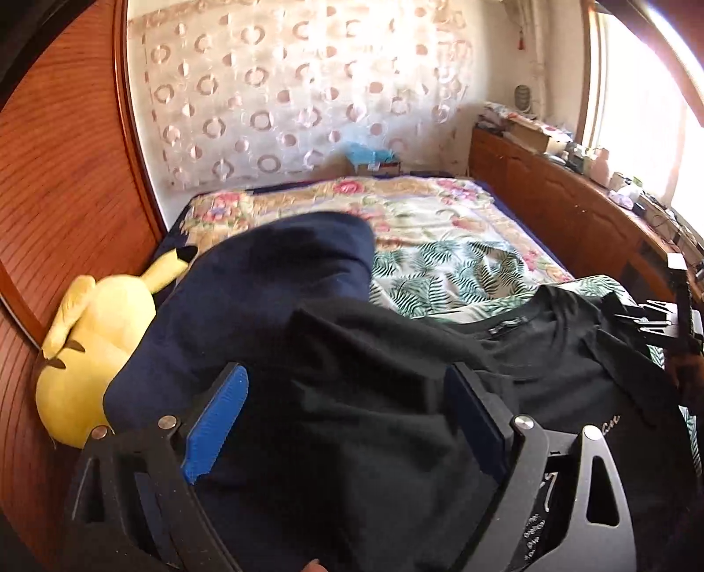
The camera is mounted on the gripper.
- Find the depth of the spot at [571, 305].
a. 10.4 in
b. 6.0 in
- a
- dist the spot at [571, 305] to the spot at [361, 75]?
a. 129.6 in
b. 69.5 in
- b
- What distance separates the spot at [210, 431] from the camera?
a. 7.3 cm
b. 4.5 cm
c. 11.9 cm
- a
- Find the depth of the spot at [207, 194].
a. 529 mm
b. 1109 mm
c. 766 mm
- b
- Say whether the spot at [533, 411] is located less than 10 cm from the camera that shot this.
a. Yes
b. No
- b
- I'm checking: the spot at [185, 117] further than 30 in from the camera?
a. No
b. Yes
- b
